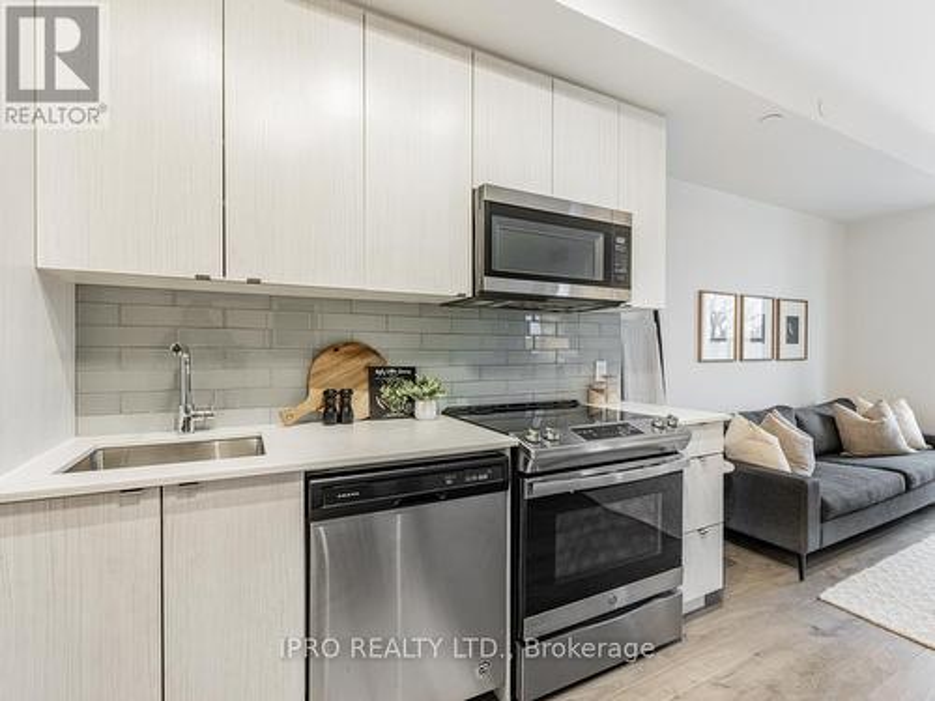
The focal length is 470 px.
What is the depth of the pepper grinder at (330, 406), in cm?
203.7
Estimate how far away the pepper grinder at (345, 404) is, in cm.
206.4
